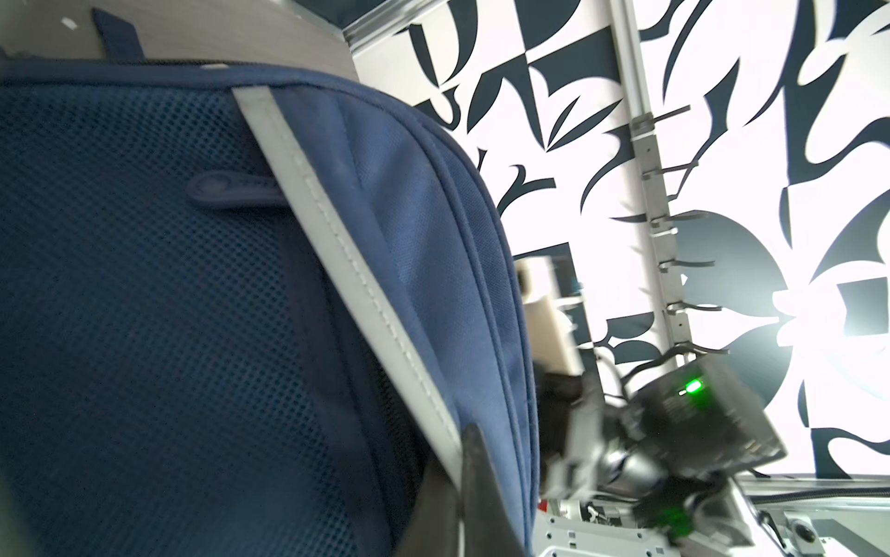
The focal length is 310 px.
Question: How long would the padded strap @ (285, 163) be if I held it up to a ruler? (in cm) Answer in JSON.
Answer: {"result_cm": 10.2}

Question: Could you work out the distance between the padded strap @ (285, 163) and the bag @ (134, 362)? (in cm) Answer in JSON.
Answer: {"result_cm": 5.6}

